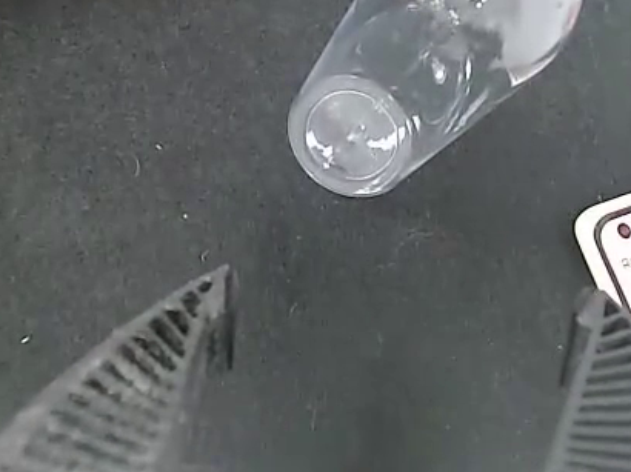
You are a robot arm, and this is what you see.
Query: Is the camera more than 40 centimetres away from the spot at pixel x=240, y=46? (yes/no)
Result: no
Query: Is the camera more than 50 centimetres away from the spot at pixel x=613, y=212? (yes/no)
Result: no
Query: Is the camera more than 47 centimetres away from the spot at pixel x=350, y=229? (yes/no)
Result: no
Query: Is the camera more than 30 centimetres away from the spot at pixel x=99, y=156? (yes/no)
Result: no
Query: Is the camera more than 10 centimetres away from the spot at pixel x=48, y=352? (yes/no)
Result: yes
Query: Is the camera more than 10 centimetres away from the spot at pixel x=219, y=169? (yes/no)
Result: yes
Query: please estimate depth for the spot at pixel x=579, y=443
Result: Looks like 8.8 centimetres.
